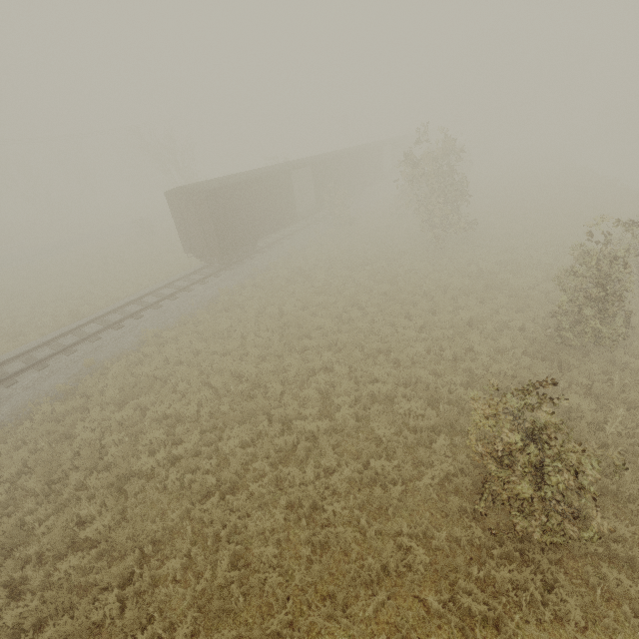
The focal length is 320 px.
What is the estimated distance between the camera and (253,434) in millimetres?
8969

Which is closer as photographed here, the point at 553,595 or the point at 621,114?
the point at 553,595

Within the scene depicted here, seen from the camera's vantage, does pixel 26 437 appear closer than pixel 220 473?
No

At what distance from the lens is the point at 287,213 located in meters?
22.9

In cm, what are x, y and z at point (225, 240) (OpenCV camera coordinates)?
(-547, -460, 1852)

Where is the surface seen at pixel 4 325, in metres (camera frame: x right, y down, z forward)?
(-16.90, 0.35, 17.14)

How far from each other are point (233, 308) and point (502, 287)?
1282 centimetres

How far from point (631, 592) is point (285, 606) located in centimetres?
571

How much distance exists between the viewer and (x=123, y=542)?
22.2 feet

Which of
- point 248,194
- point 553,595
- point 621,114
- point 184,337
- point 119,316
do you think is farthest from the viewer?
point 621,114

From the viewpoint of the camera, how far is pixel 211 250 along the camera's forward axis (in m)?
18.8

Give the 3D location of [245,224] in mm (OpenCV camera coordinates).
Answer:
(-4573, -5861, 19641)

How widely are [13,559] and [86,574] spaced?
2029 mm

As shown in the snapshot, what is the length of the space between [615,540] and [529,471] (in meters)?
3.30

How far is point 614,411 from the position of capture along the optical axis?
7754 millimetres

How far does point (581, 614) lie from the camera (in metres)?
4.97

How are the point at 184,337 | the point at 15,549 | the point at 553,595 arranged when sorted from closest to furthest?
the point at 553,595 < the point at 15,549 < the point at 184,337

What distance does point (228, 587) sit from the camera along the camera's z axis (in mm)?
6184

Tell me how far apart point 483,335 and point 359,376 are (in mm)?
4955

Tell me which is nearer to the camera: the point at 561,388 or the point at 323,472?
the point at 323,472

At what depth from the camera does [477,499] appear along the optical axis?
6.81m

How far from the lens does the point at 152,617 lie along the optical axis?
5922 mm
